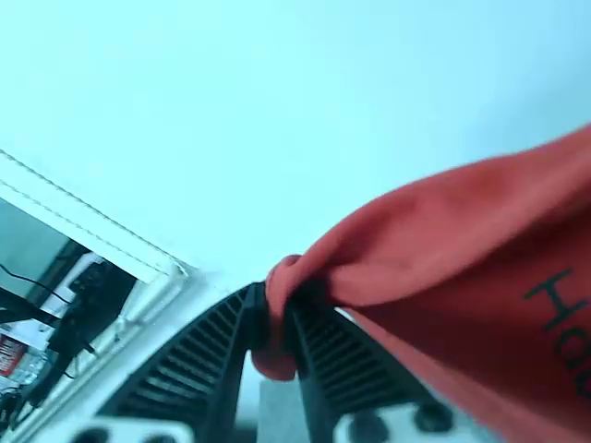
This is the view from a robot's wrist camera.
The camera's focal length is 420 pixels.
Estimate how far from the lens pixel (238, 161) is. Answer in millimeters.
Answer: 527
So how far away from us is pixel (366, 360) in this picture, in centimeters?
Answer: 9.5
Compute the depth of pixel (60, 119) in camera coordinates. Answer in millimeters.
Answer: 501
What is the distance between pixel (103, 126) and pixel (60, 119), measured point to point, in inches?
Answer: 2.0
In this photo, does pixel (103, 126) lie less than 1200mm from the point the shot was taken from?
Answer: Yes
